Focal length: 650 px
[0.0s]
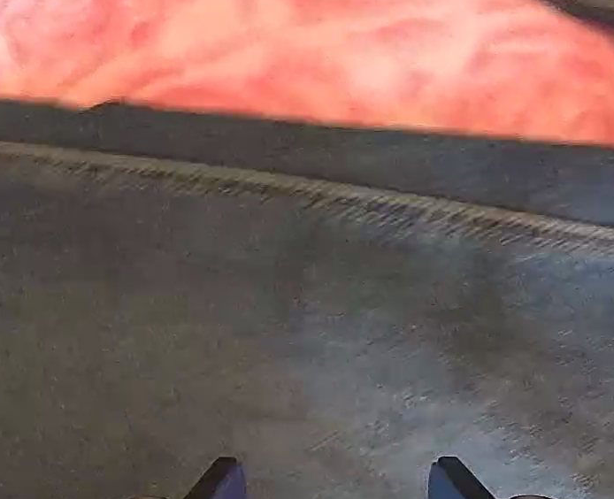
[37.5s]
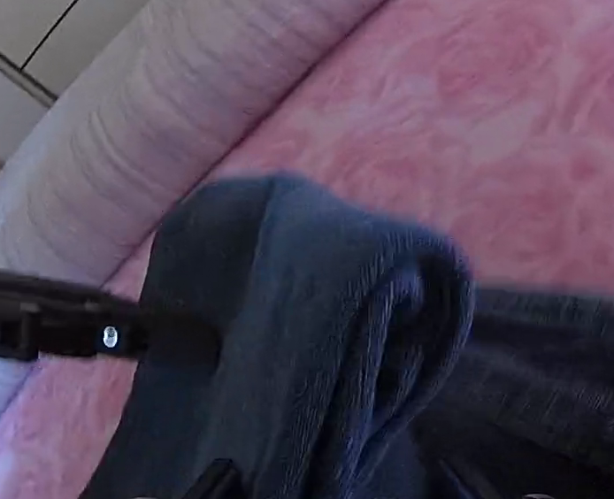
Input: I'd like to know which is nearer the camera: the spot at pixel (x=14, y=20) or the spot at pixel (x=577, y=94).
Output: That would be the spot at pixel (x=577, y=94).
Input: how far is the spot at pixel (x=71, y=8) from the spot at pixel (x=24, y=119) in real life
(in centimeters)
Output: About 39.1 cm.
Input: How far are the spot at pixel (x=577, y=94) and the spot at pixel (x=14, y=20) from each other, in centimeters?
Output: Roughly 195.8 cm in a straight line.
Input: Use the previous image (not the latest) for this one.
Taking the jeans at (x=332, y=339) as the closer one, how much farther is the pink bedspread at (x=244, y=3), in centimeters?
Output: The gap is 6.0 cm.
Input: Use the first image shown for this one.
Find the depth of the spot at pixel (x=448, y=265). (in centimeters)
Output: The spot at pixel (x=448, y=265) sits about 20.3 cm away.
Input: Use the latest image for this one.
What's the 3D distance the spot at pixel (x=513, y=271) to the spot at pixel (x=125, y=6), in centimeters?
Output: It comes to 189.0 cm.
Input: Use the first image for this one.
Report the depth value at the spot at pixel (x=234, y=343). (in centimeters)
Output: I'd estimate 20.3 cm.
